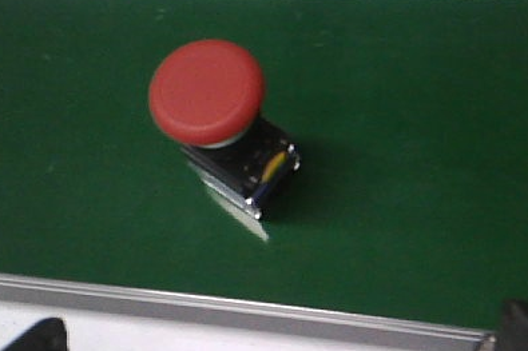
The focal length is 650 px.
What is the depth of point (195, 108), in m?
0.198
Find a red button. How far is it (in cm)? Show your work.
Pixel: (207, 83)
Edge pixels: (150, 92), (264, 92)
Span in the image = 264 - 150 = 114 px
Actual span ≈ 3.6 cm
Distance = focal length × actual span / span in the image = 650 × 3.6 / 114 = 20.5 cm
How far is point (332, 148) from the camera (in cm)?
27.0
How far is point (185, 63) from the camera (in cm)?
20.5
